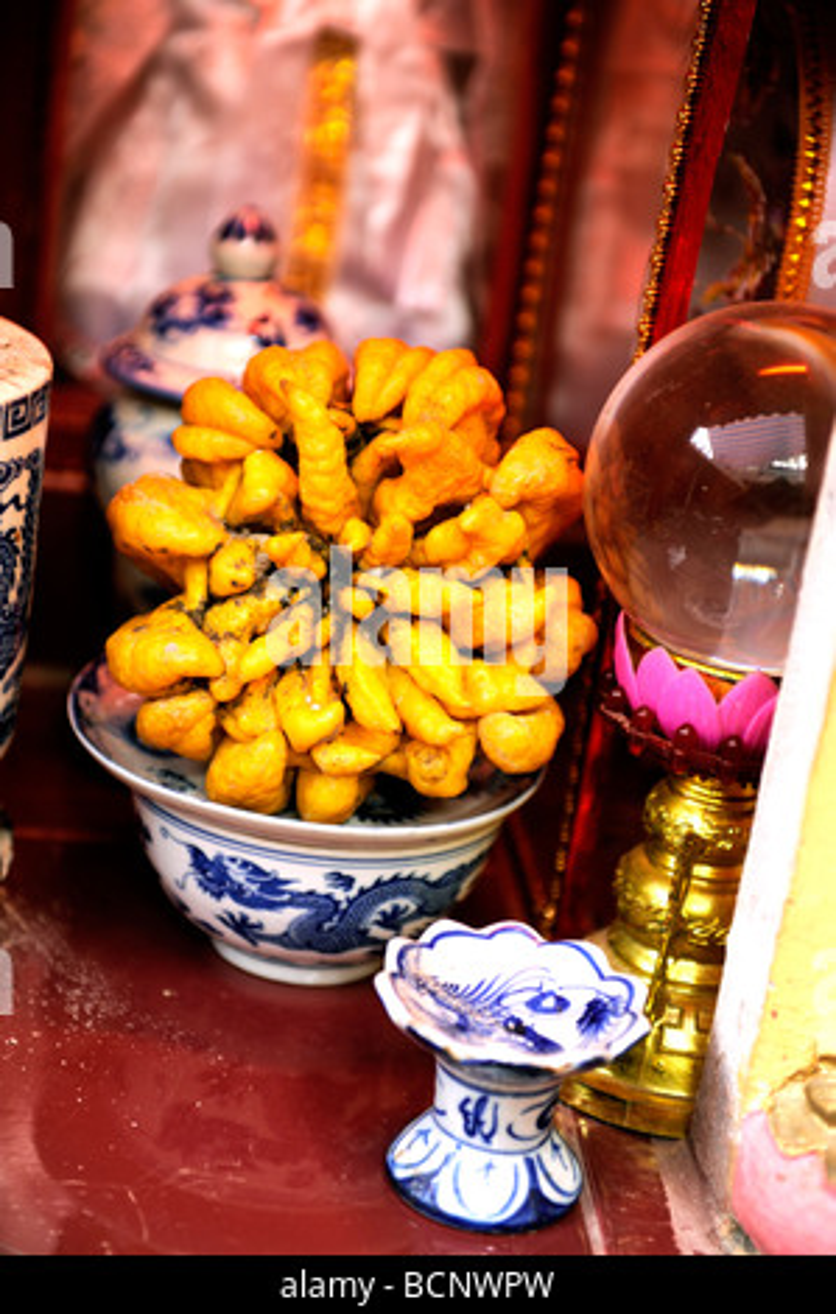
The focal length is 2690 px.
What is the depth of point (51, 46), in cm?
141.5
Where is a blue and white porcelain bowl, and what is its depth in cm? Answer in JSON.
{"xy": [286, 856], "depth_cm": 98.4}
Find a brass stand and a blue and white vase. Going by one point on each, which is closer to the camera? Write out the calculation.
Brass stand: at (672, 949), depth ≈ 98.4 cm
Blue and white vase: at (194, 348), depth ≈ 117.0 cm
Compare the depths: 98.4 < 117.0
Closer: brass stand
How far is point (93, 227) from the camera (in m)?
1.503
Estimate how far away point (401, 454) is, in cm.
97.4
